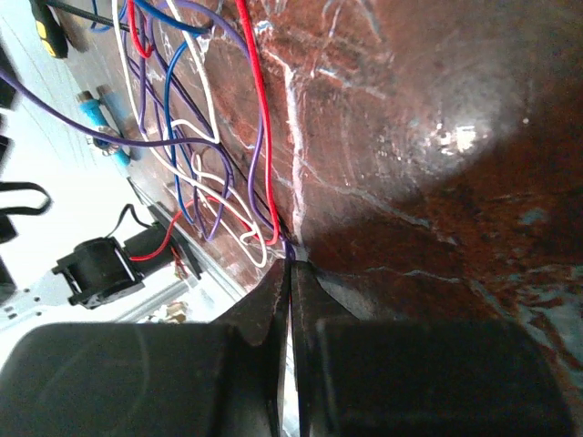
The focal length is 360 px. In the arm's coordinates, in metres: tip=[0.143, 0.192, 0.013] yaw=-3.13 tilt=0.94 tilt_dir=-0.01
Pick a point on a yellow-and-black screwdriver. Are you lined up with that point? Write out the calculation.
Yellow-and-black screwdriver: pixel (51, 34)
Spot straight below the gripper: (293, 256)
Error right in the picture ≈ -0.443 m
Error up in the picture ≈ -0.042 m (measured in the arm's xy plane; from this camera angle, the point appears above the landing spot)
Picture right, in the arm's axes = (cos(yaw), sin(yaw)) = (cos(-3.13), sin(-3.13)) = (-1.000, -0.012)
Picture up, in the arm's axes = (-sin(yaw), cos(yaw)) = (0.012, -1.000)
Move = error right · picture right + error up · picture up = -0.443 · (-1.000, -0.012) + (-0.042) · (0.012, -1.000) = (0.442, 0.047) m
Goal = tip + move = (0.143, 0.192) + (0.442, 0.047) = (0.585, 0.239) m
Length of the move = √(0.442² + 0.047²) = 0.444 m
Lined up (within 0.02 m)? 0.444 ≥ 0.02, so no
